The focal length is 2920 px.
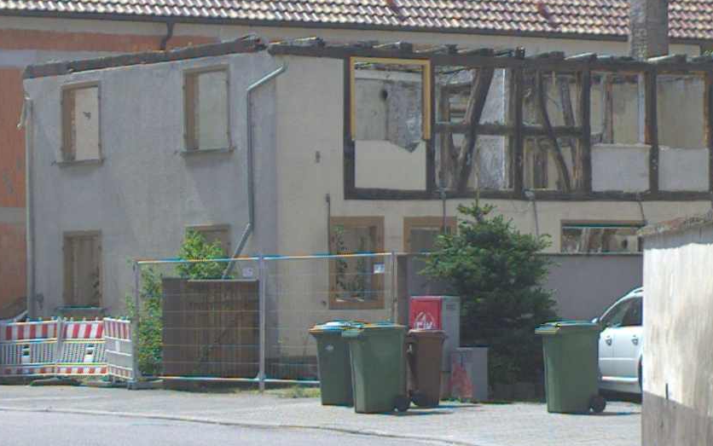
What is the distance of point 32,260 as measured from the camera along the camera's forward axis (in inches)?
2222

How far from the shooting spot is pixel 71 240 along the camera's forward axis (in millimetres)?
51887

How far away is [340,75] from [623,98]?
28.2 ft

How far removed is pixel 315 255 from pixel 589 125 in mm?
5912

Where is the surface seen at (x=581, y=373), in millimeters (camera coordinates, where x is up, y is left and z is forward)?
(-1768, -2665, 34527)

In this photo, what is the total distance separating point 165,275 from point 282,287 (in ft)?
6.07

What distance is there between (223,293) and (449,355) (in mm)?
8861

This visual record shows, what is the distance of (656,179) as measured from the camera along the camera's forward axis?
49.6 meters

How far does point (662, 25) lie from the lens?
54715 millimetres

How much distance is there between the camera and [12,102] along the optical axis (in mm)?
56362

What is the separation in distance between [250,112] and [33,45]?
27.6ft

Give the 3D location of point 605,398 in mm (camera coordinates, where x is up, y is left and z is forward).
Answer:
(-2062, -2951, 34460)

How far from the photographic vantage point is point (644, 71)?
5325 cm

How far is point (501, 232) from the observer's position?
38.9 m

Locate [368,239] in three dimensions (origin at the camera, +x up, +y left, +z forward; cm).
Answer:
(-27, -20, 5080)

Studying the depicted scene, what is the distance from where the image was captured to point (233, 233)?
49.3 meters

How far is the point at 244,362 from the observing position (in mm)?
45417
